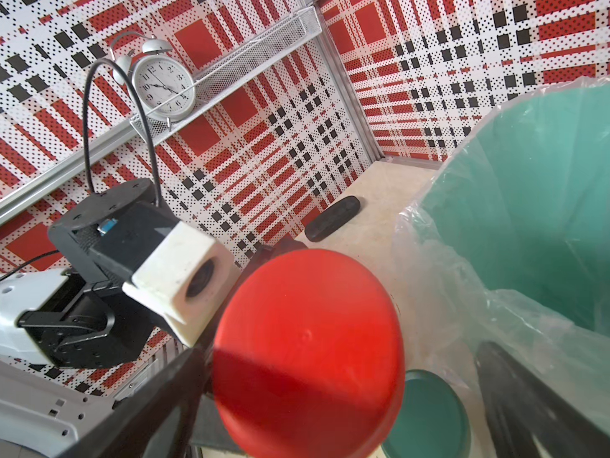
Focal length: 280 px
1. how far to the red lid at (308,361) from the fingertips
0.017 metres
